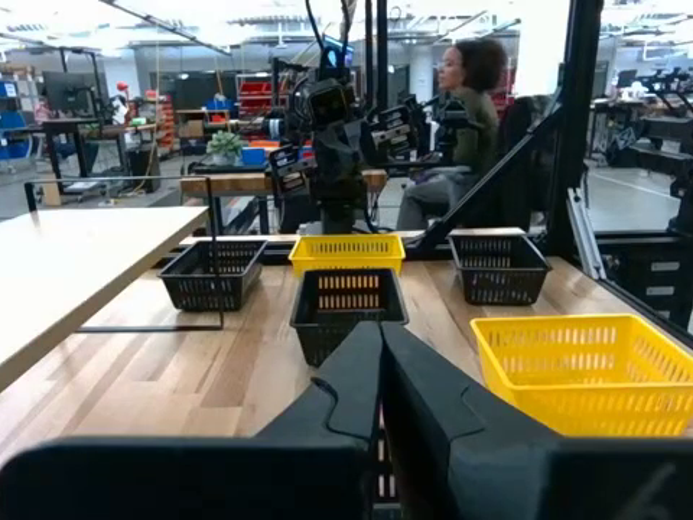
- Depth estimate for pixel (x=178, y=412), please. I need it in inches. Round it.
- The estimated depth of pixel (x=178, y=412) from the camera is 16 inches.
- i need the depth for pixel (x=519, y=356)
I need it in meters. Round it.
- The camera is separated from pixel (x=519, y=356) by 0.43 meters.
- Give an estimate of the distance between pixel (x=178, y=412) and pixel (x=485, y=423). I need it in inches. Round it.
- The direct distance between pixel (x=178, y=412) and pixel (x=485, y=423) works out to 16 inches.
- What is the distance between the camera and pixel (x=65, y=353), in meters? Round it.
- The camera sees pixel (x=65, y=353) at a depth of 0.52 meters.
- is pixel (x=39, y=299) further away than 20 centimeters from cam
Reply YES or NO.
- YES
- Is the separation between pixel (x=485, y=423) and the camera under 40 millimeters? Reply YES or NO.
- NO
